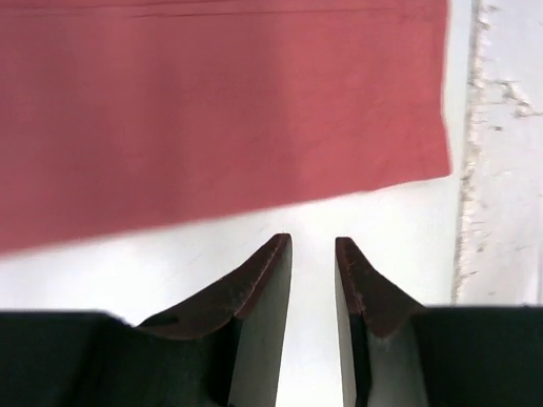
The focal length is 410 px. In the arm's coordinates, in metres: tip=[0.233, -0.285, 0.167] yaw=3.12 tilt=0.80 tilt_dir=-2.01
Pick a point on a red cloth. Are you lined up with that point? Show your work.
Red cloth: at (186, 80)
Where the gripper would land if lowered straight down: (241, 192)
Gap right in the picture ≈ -0.032 m
Gap up in the picture ≈ 0.070 m
Picture right, in the arm's axes = (cos(yaw), sin(yaw)) = (cos(3.12), sin(3.12)) = (-1.000, 0.022)
Picture up, in the arm's axes = (-sin(yaw), cos(yaw)) = (-0.022, -1.000)
Move = gap right × picture right + gap up × picture up = -0.032 × (-1.000, 0.022) + 0.070 × (-0.022, -1.000) = (0.030, -0.071) m
Target = tip + move = (0.233, -0.285) + (0.030, -0.071) = (0.263, -0.356) m
Length of the move = √(0.030² + (-0.071)²) = 0.077 m
Lined up (within 0.02 m)? 0.077 ≥ 0.02, so no
